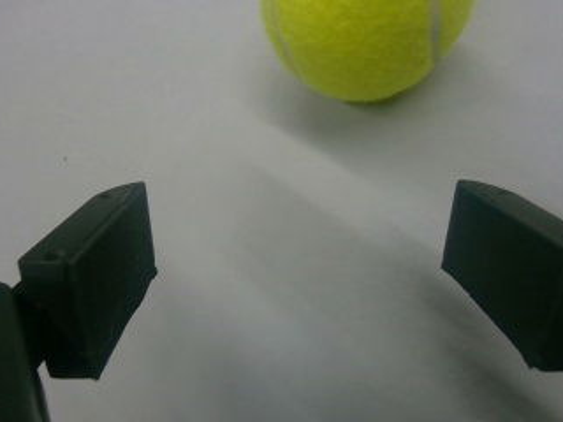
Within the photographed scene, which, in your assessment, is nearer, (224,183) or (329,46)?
(329,46)

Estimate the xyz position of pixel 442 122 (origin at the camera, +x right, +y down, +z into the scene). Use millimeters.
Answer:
(56, -31, 135)

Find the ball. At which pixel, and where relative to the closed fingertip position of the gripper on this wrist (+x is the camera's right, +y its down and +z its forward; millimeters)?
[366,41], offset (17, -52, -9)

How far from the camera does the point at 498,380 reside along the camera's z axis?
10.1 centimetres

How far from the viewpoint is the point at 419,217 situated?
12.4cm

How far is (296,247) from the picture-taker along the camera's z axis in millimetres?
130

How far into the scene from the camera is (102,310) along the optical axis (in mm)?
72

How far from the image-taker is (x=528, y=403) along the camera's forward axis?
97 millimetres

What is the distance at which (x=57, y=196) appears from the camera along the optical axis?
16.7 centimetres

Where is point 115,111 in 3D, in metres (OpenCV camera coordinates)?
(-0.079, -0.047, 0.180)

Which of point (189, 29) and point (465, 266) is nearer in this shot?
point (465, 266)

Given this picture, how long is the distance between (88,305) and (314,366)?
0.230 feet

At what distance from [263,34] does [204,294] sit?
120mm

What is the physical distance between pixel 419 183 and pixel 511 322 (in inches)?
2.39

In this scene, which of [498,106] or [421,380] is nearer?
[421,380]

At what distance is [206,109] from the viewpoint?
165mm

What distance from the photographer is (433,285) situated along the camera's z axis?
0.114 m

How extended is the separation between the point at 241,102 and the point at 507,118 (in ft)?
0.325
